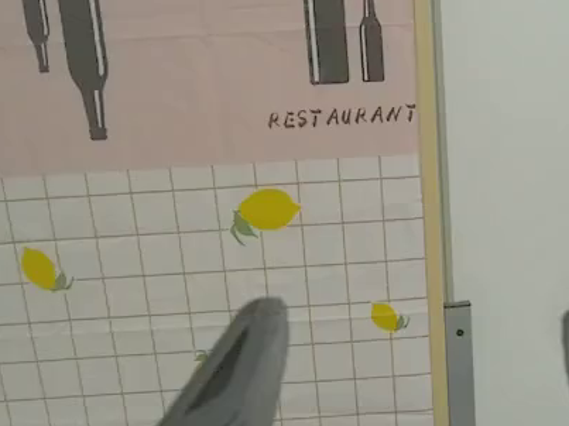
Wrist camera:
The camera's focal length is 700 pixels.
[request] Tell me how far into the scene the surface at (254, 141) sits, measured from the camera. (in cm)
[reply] 85.1 centimetres
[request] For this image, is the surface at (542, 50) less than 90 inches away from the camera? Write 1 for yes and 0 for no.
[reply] 1
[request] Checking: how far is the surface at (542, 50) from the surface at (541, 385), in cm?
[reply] 50.9 centimetres
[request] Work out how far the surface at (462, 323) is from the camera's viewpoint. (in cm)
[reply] 101.0 centimetres
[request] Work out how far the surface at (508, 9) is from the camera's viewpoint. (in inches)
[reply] 37.5 inches
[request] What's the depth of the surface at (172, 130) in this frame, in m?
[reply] 0.861 metres
